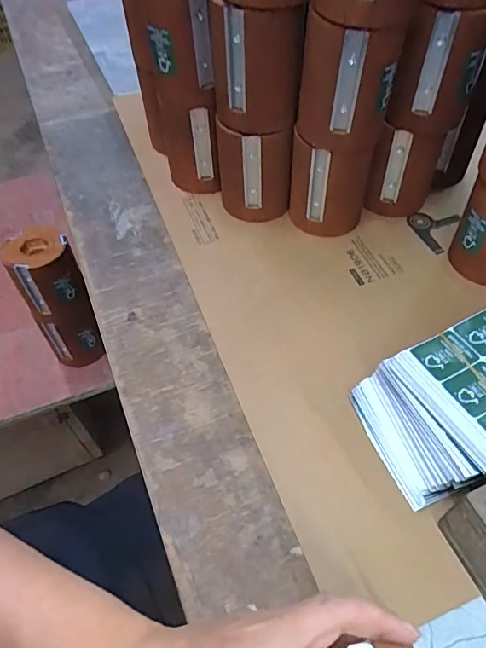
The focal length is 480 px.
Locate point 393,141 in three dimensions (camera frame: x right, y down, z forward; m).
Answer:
(0.150, -0.180, 0.482)

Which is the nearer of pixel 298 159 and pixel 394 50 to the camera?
pixel 394 50

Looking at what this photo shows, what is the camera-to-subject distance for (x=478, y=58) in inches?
16.50

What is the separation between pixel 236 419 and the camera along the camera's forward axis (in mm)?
404

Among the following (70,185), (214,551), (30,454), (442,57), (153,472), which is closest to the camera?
(214,551)

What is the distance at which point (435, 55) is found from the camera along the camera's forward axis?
16.48 inches

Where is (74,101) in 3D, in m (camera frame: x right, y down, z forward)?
(-0.254, -0.335, 0.762)

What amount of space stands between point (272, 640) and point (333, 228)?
417 millimetres

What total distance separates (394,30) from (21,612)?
45.0cm

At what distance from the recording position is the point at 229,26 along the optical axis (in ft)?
1.366

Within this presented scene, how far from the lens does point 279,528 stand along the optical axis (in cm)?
34.4

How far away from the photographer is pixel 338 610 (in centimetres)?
21.0

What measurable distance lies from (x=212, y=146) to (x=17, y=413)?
1.479ft

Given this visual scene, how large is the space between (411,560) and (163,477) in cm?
19.1

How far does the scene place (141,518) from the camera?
1.341 ft

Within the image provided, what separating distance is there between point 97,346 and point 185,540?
1.349 ft

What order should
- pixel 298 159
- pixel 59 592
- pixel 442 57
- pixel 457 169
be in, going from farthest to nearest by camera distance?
1. pixel 457 169
2. pixel 298 159
3. pixel 442 57
4. pixel 59 592

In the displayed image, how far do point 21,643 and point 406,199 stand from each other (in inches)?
19.94

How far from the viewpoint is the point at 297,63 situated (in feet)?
1.420

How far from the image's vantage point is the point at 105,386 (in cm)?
70.6

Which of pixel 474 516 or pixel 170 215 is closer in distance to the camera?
pixel 474 516

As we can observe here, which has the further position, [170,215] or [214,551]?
[170,215]

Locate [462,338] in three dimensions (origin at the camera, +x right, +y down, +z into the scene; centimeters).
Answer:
(16.8, 1.2, 36.1)
